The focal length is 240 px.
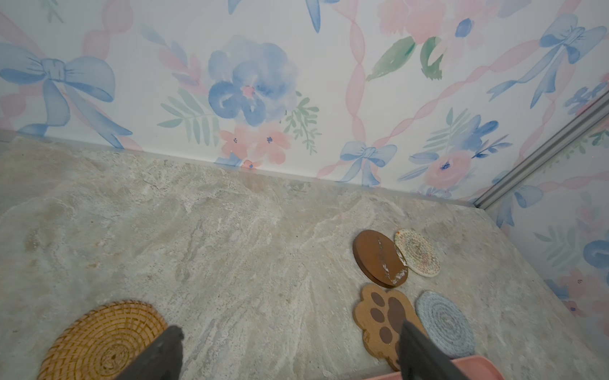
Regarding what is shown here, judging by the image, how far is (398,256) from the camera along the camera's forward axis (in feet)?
1.521

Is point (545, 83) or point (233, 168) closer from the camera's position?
point (233, 168)

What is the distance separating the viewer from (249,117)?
17.19 inches

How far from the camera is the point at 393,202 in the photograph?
0.600 meters

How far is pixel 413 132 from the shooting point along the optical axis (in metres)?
0.560

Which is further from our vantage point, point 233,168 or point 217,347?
point 233,168

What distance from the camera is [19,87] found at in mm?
320

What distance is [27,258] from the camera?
0.799 feet

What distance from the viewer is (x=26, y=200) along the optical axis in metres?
0.280

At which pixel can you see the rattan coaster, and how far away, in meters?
[103, 351], 0.221 meters

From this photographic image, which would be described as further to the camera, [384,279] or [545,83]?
[545,83]

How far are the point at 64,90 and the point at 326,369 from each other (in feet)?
1.690

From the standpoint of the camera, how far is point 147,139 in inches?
16.27

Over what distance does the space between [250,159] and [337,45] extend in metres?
0.246

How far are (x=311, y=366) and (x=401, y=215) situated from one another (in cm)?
38.5

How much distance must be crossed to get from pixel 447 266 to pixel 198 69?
576 mm

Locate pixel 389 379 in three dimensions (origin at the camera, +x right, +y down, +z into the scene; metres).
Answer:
(0.106, 0.225, 0.308)

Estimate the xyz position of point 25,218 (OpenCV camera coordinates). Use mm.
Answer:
(-337, 32, 266)
